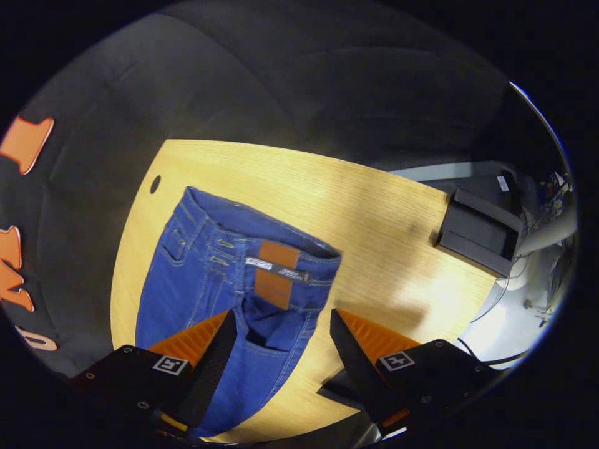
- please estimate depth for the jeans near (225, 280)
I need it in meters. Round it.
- 0.19 meters
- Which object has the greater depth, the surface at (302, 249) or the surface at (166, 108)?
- the surface at (166, 108)
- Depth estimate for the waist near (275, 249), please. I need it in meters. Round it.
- 0.17 meters
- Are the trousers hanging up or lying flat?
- Lying flat.
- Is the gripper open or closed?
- It's open.
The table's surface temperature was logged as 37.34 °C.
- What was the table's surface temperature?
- The table's surface temperature was logged as 37.34 °C.
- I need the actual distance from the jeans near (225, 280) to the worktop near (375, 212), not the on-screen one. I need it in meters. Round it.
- 0.17 meters
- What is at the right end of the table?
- It's a black, box-like tray or holder.
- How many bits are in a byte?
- Eight bits.
